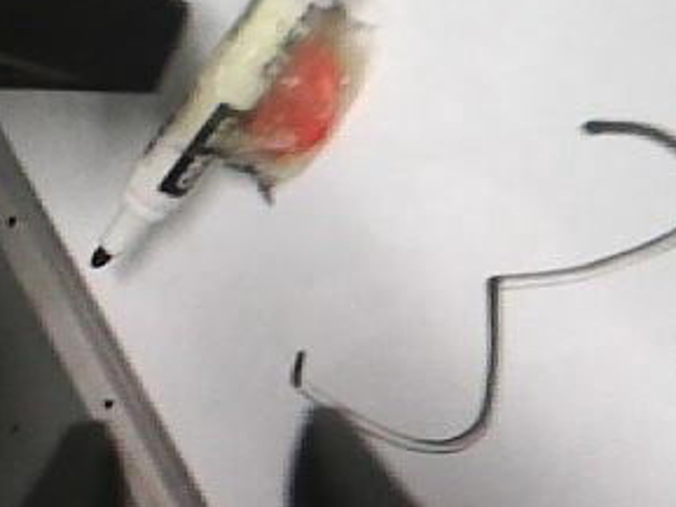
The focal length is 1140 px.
(1) What's the z-distance of the surface at <380, 202> from the camera?
A. 16.8 centimetres B. 27.0 centimetres
Solution: B
(2) Compute the norm of the vector from the surface at <380, 202> to the surface at <54, 239>.
A. 3.6 centimetres B. 6.2 centimetres C. 10.8 centimetres D. 2.1 centimetres
Solution: C
(3) I'd like the distance from the camera to the surface at <111, 377>.
A. 66.7 centimetres B. 142.6 centimetres C. 14.6 centimetres D. 31.2 centimetres
Solution: D
(4) Depth check: is the surface at <499, 297> in front of the surface at <54, 239> from the camera's point of view?
A. No B. Yes
Solution: B
(5) Can you tell if the surface at <473, 405> is more than 48 centimetres away from the camera?
A. No B. Yes
Solution: A
